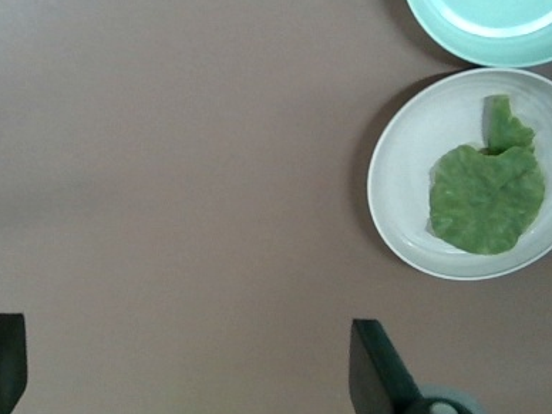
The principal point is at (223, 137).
quick one: x, y, z of the green leaf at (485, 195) from the camera in cm? axes x right, y down, z forward.
(23.6, 5.3, 49.4)

